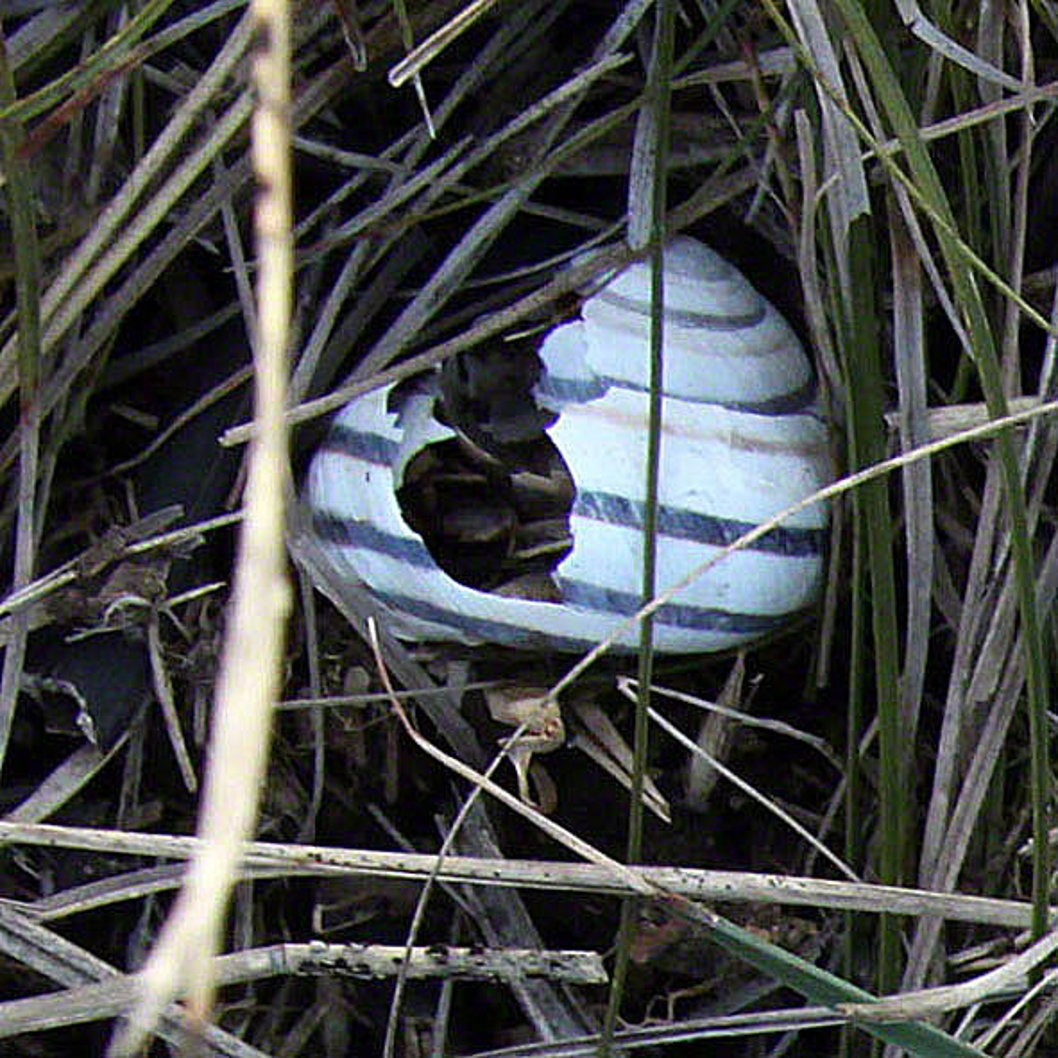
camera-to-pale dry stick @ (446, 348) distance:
10.2cm
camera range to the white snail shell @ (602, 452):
9.9cm
